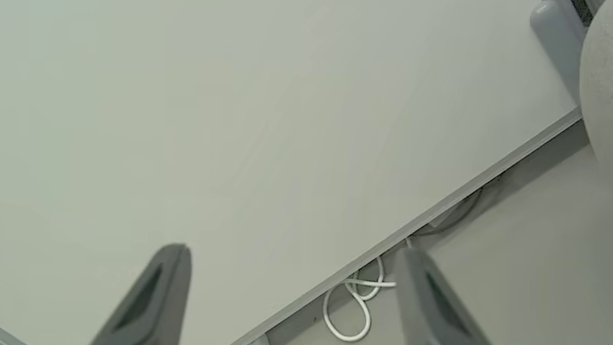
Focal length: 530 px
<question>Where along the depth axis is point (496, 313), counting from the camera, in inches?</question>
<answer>~27.0 in.</answer>
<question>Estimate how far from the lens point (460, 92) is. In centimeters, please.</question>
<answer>~73.5 cm.</answer>
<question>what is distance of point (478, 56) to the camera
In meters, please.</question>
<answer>~0.715 m.</answer>
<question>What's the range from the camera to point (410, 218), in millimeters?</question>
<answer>~819 mm.</answer>
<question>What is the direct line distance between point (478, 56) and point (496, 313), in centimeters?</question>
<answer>~34.3 cm.</answer>
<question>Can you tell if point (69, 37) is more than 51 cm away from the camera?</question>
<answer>Yes.</answer>
